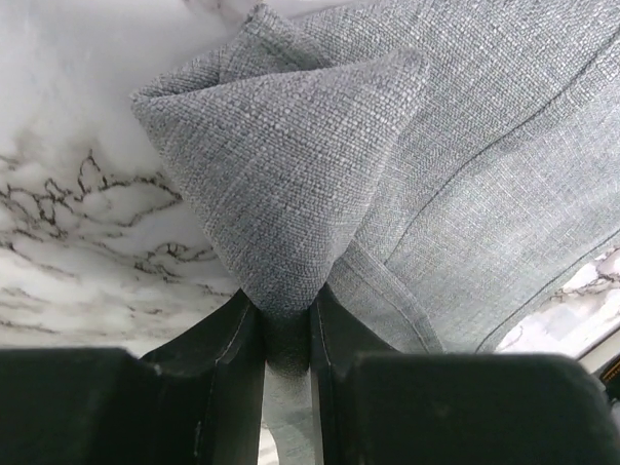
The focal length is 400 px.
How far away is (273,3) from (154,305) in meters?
0.105

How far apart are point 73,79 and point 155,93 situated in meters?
0.018

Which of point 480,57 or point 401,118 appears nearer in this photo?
point 401,118

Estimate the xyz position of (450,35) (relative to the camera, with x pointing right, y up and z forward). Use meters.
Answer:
(0.043, 0.060, 0.122)

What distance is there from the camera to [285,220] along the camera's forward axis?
4.11 inches

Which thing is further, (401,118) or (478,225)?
(478,225)

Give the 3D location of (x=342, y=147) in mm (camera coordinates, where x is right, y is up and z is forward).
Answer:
(8, 21, 99)

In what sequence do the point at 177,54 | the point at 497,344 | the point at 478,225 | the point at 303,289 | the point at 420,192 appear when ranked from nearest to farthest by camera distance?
1. the point at 177,54
2. the point at 303,289
3. the point at 420,192
4. the point at 478,225
5. the point at 497,344

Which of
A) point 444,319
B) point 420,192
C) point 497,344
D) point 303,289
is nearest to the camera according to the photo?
point 303,289

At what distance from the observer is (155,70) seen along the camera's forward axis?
9.7 cm

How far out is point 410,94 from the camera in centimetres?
10.2

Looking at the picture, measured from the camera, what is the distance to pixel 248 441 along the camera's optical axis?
88mm

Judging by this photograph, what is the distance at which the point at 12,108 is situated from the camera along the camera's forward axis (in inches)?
3.55

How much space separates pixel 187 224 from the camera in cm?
12.8

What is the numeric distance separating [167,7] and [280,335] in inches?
3.68

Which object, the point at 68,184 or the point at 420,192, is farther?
the point at 420,192

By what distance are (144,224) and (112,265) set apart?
1.8 centimetres

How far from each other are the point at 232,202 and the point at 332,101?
3.6cm

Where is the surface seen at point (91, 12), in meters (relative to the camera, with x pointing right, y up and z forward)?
(-0.047, 0.047, 0.085)

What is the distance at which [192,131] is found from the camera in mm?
98

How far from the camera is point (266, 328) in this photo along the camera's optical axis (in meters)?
0.124

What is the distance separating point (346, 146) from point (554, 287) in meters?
0.225

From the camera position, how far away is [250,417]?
0.092m
